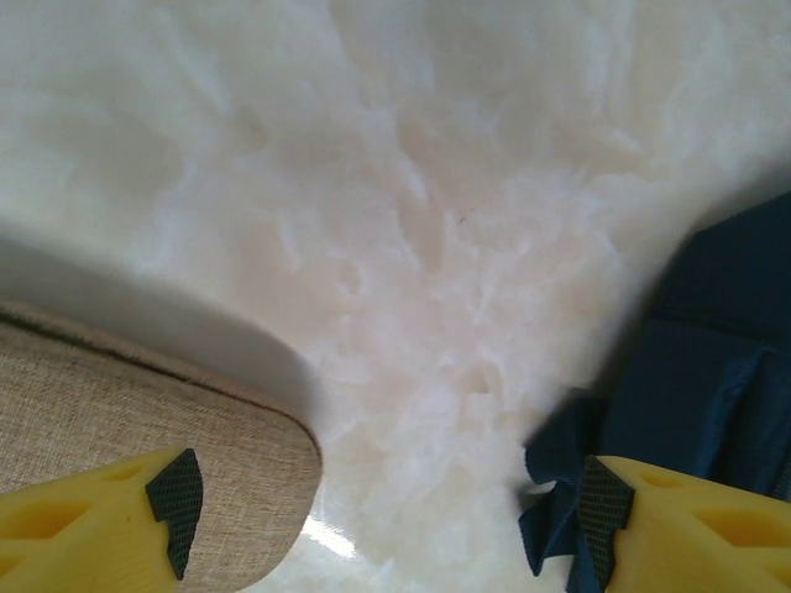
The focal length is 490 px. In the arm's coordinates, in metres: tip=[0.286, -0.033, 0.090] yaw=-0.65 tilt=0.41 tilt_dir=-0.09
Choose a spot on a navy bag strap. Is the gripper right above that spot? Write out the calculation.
Navy bag strap: pixel (729, 358)
Going straight down, the gripper lands at: (311, 347)
Error right in the image ≈ 0.133 m
Error up in the image ≈ -0.003 m
Image right, in the arm's axes = (cos(yaw), sin(yaw)) = (cos(-0.65), sin(-0.65)) = (0.796, -0.605)
Image up, in the arm's axes = (-sin(yaw), cos(yaw)) = (0.605, 0.796)
Move = error right · image right + error up · image up = 0.133 · (0.796, -0.605) + (-0.003) · (0.605, 0.796) = (0.104, -0.083) m
New position = tip + move = (0.286, -0.033) + (0.104, -0.083) = (0.390, -0.116) m
Distance to move = √(0.104² + (-0.083)²) = 0.133 m
Lined up (within 0.02 m)? 0.133 ≥ 0.02, so no
